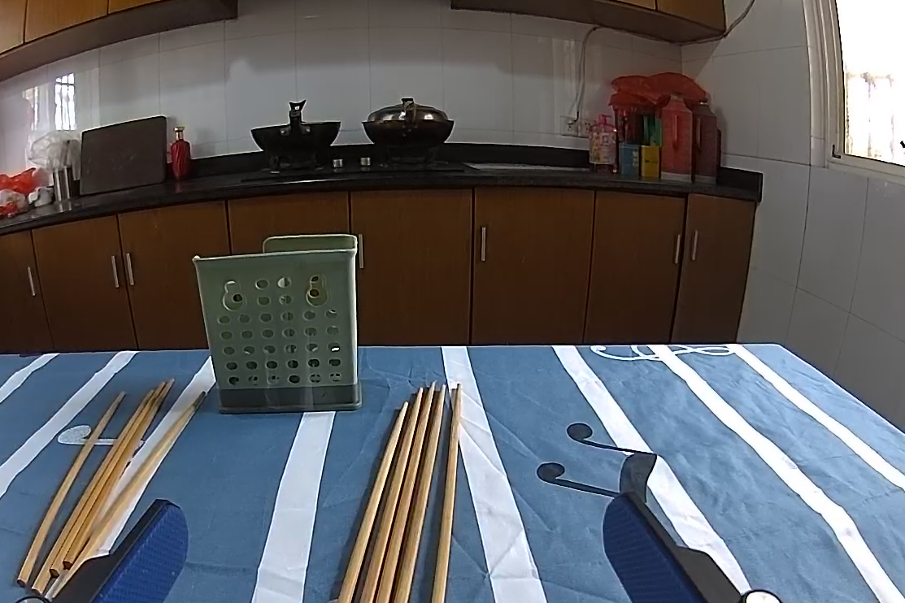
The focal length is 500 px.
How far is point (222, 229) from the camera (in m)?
1.47
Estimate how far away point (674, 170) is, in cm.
168.0
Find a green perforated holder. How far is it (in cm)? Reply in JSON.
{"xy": [278, 325], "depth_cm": 40.8}
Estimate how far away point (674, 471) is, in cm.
34.1
